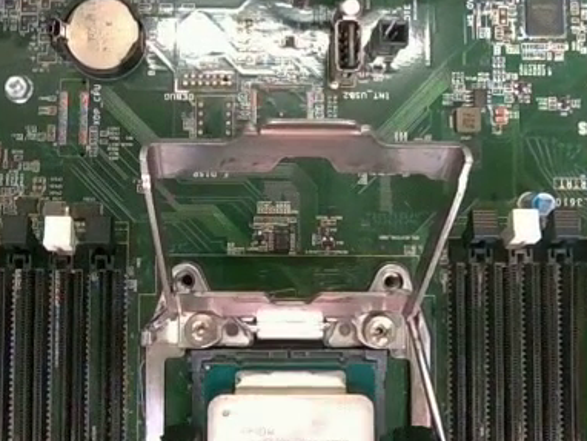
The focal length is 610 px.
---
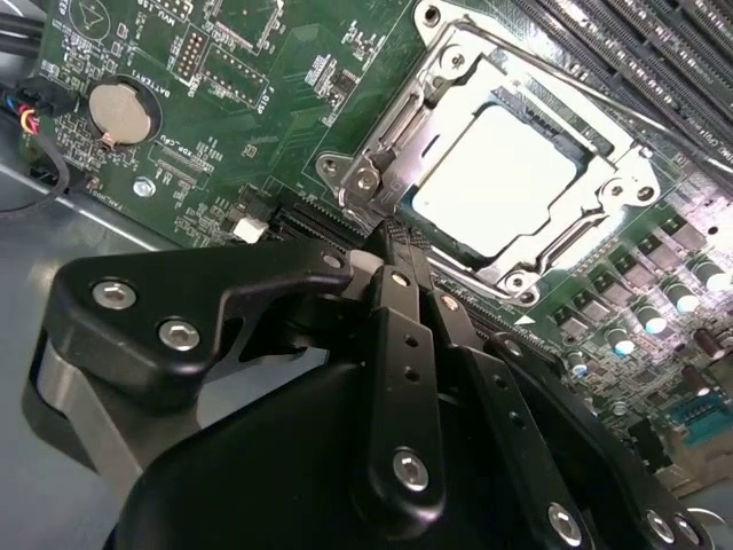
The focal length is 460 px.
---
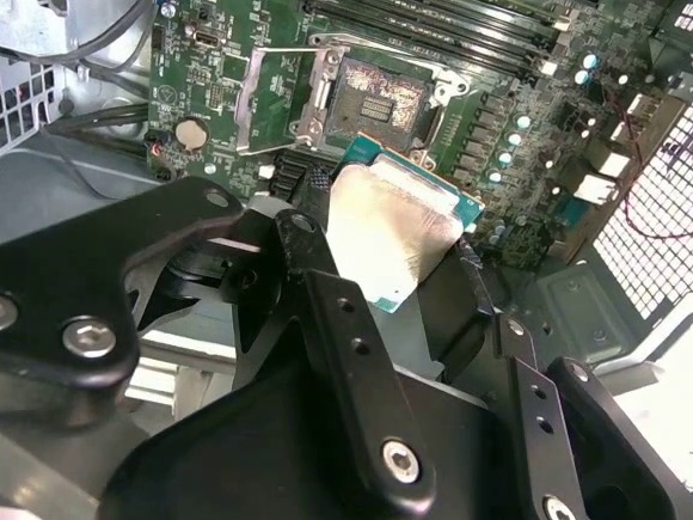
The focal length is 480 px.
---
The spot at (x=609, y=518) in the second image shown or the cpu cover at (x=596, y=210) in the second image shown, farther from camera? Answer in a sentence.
The cpu cover at (x=596, y=210) in the second image shown is further away.
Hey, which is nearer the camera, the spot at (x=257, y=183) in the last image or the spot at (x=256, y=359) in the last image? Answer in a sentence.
That's the spot at (x=256, y=359) in the last image.
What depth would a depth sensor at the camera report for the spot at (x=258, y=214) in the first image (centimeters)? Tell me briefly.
Approximately 16.5 cm.
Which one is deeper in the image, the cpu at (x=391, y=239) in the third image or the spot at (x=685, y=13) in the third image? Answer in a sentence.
The spot at (x=685, y=13) in the third image is further.
